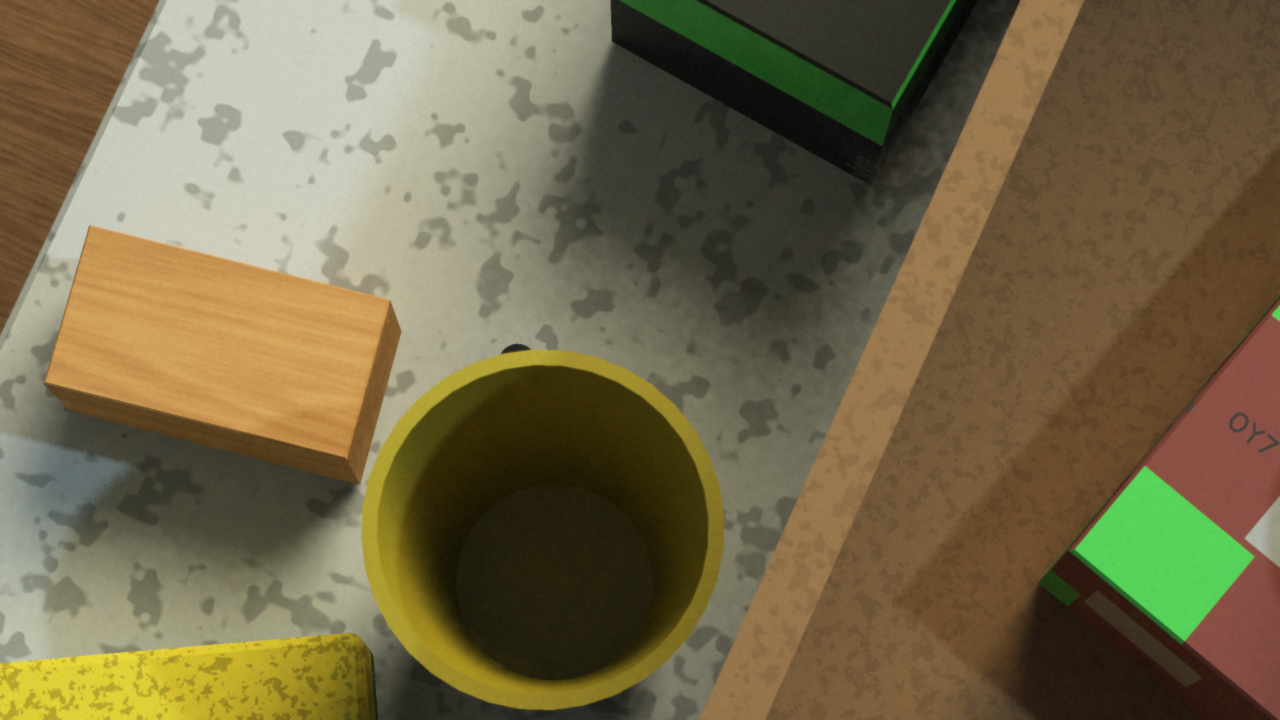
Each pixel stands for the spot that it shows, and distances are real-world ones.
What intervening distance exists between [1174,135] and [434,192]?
6.38 inches

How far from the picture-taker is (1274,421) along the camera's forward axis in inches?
27.01

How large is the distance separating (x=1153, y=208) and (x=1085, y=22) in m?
0.04

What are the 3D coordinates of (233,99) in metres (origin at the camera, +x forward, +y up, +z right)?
(0.758, 0.057, -0.089)

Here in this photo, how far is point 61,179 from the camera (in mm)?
1665

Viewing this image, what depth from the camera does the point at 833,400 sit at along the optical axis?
29.35 inches

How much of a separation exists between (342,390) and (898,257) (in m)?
0.13

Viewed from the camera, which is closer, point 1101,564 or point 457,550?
point 1101,564

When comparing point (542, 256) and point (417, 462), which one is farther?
point (542, 256)

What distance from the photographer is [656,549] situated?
28.48 inches

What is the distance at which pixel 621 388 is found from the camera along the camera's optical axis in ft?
2.15

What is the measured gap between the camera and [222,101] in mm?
758

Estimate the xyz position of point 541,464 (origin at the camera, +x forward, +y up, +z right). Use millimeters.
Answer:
(722, -22, -21)

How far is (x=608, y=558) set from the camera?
73.5 cm

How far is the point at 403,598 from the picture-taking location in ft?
2.17

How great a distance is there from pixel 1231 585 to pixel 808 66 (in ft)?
0.44

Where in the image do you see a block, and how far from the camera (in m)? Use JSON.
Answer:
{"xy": [224, 354], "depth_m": 0.711}
